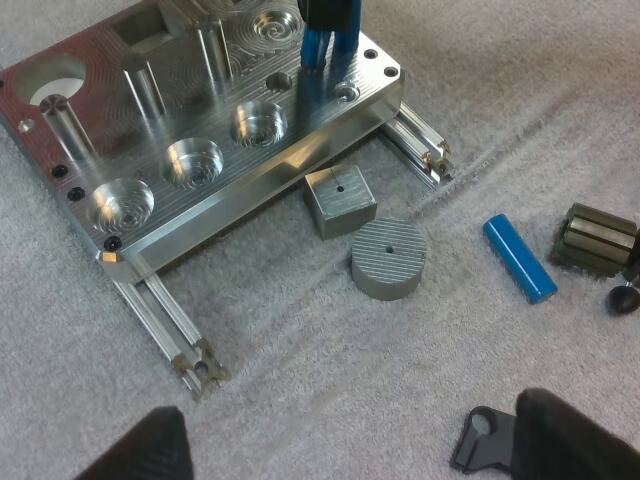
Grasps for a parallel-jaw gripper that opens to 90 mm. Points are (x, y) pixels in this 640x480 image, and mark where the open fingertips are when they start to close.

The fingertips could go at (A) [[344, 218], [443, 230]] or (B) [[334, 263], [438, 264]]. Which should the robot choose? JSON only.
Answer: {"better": "B", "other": "slips"}

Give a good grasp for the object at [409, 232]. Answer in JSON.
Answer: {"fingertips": [[335, 256], [438, 274]]}

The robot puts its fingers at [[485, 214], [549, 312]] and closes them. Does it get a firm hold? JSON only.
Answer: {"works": true}

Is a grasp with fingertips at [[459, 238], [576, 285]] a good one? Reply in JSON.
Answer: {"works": false, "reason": "blocked"}

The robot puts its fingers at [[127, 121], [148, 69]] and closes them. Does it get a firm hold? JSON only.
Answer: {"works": true}

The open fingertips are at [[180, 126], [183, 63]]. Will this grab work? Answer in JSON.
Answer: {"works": false, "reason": "slips"}

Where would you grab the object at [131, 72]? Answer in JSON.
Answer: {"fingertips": [[118, 105], [175, 87]]}

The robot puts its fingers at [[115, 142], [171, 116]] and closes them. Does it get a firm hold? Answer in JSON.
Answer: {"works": false, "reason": "misses"}

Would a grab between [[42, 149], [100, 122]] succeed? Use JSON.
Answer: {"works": true}

